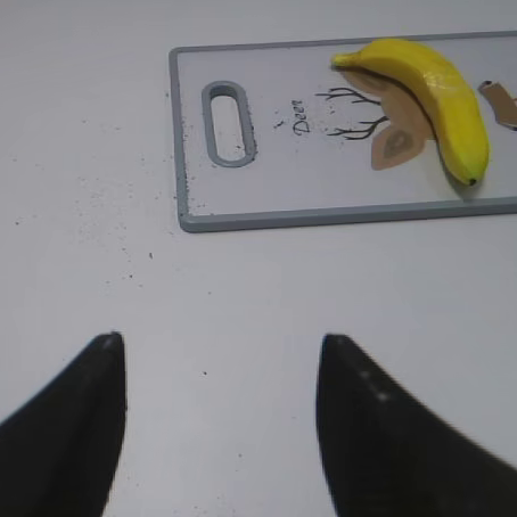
### Is the board at pixel (345, 210) further left than the gripper is? Answer yes or no.
No.

### How far should the end effector advance along its axis to be level with the board at pixel (345, 210) (cm)? Tell me briefly.
It's 30.0 centimetres.

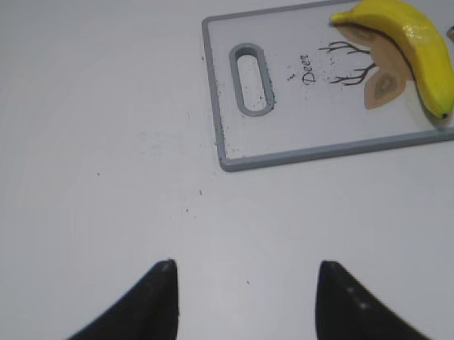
### Is the banana at pixel (409, 43) further left than the gripper is? Answer yes or no.
No.

### How far should the end effector advance along its axis to be level with the board at pixel (320, 138) (cm)? Tell me briefly.
It's 29.4 centimetres.

